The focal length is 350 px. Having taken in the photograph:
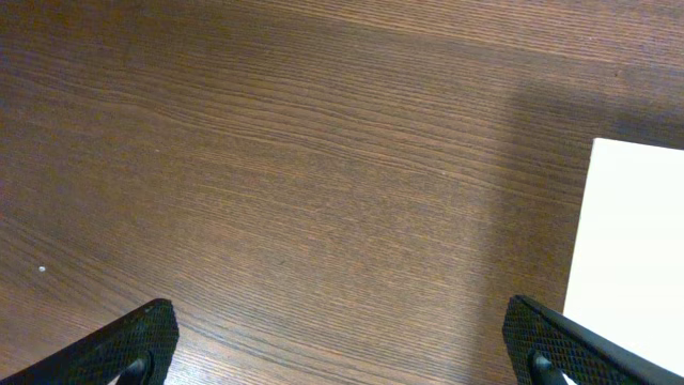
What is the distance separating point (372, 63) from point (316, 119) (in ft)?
0.200

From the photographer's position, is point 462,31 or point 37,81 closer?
point 462,31

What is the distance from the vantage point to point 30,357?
0.295 m

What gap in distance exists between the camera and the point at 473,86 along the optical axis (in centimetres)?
25.6

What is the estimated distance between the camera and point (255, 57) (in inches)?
11.25

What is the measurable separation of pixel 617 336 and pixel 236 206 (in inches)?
10.43

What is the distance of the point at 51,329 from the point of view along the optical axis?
0.295 metres

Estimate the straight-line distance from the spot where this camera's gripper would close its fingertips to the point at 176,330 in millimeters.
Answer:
46

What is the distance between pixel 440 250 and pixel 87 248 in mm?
294

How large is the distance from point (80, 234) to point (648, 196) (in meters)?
0.415

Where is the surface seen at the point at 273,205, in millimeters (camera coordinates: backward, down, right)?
(-273, 10, -55)

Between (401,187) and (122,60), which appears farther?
(122,60)

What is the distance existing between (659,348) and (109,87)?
1.444 ft

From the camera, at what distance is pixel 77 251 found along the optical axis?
297mm

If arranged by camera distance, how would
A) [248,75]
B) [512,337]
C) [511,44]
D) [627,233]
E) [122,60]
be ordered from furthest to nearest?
[122,60] > [248,75] > [511,44] > [627,233] > [512,337]

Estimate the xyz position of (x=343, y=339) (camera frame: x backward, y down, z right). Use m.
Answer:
(-0.256, 0.108, 0.000)

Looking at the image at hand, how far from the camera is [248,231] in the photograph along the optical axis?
274mm

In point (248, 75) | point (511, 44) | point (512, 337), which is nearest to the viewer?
point (512, 337)

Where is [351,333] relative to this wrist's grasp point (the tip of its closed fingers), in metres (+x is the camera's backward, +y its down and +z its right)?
(-0.161, 0.069, 0.007)

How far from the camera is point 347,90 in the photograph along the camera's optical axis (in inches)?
10.68

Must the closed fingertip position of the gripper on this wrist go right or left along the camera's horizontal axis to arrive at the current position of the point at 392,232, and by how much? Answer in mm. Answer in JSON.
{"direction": "right", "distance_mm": 38}

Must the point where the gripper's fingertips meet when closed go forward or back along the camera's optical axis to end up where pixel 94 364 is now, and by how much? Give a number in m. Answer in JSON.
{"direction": "back", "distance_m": 0.030}

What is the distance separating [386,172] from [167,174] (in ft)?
0.597

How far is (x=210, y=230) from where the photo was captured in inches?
11.01

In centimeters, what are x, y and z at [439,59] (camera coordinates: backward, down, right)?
(-26.2, -10.1, 7.3)

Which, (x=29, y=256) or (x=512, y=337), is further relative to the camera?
(x=29, y=256)

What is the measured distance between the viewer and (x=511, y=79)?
25.2cm
